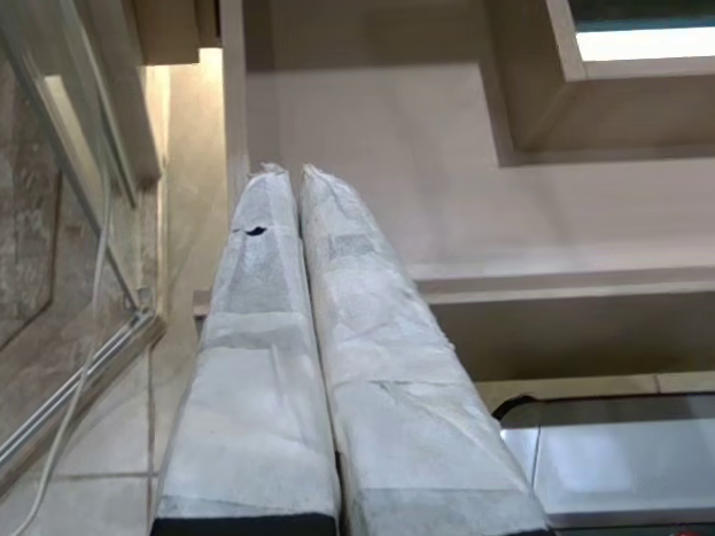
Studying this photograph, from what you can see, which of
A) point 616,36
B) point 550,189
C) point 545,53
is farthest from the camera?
point 616,36

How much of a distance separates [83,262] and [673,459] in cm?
64.7

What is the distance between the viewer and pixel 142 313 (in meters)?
0.829

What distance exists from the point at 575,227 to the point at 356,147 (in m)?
0.207

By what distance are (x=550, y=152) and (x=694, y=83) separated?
12.9cm

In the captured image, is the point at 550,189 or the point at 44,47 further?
the point at 550,189

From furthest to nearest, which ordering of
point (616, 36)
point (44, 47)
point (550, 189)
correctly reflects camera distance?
point (616, 36) > point (550, 189) > point (44, 47)

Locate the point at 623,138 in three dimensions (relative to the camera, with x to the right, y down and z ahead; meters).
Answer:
(0.232, -0.116, 0.716)

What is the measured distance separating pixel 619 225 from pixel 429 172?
0.171m

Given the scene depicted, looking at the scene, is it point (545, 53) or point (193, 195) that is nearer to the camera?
point (545, 53)

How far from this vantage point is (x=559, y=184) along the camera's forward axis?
715 mm

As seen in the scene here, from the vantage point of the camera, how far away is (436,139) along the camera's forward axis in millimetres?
715

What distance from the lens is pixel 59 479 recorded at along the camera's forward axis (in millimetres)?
779

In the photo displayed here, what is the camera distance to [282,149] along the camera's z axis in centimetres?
68.9

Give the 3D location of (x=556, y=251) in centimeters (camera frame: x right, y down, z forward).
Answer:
(16.7, -1.4, 69.1)

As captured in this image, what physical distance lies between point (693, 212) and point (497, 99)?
19.9 centimetres

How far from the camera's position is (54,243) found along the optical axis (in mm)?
876

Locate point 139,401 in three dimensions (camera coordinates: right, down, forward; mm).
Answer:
(-255, 156, 832)

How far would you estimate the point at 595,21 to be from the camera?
83.8cm

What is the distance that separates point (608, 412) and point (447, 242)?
188 millimetres

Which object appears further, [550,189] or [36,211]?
[36,211]

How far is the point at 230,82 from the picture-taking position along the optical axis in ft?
1.890

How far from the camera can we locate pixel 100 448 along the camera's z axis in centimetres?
80.1
